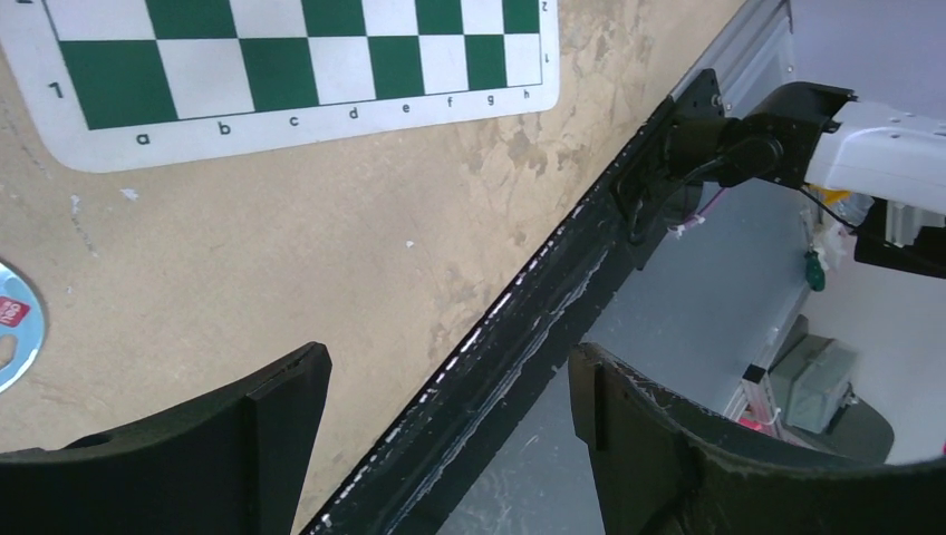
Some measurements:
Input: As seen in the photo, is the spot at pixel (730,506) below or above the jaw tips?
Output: below
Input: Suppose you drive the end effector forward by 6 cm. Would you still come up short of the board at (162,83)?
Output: yes
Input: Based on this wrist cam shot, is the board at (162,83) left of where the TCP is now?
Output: yes
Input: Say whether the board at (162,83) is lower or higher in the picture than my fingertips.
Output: higher
